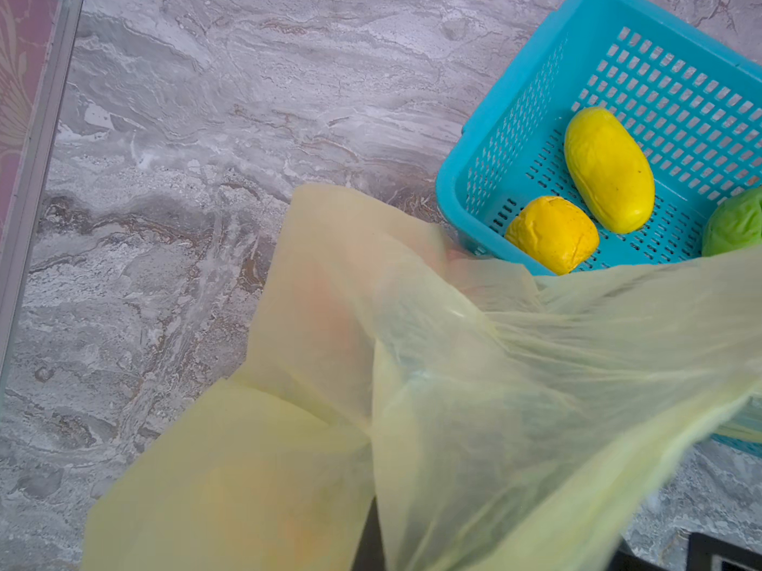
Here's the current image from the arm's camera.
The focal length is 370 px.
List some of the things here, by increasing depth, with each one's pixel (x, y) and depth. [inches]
round yellow fruit: [551, 230]; 11.5 in
yellow mango: [613, 177]; 12.7 in

